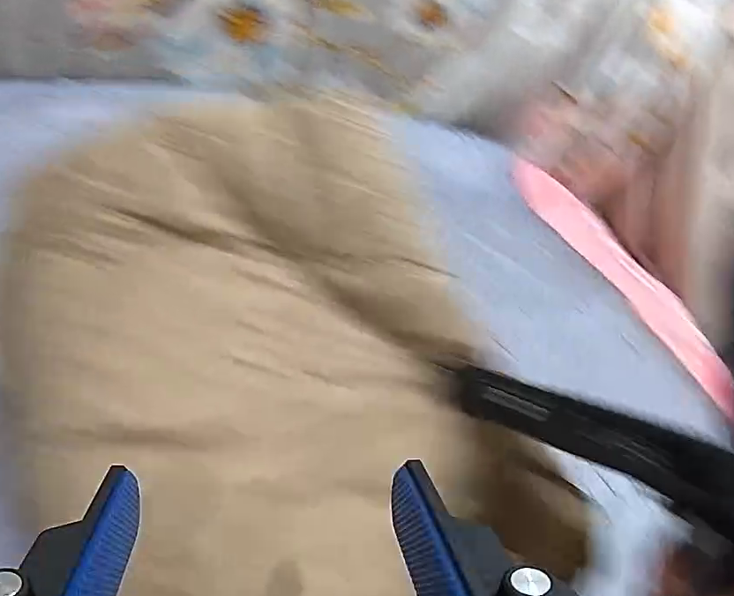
1. Is point (313, 10) in excess of 0.5 metres from the lens? Answer in JSON.
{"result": true}
2. What's the spatial distance between point (584, 331) and point (408, 103) (m)? Answer in JSON.
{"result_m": 0.498}
3. Estimate the extra distance from the camera to point (596, 260) compared with point (584, 331). Answer in m. Answer in JSON.
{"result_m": 0.220}
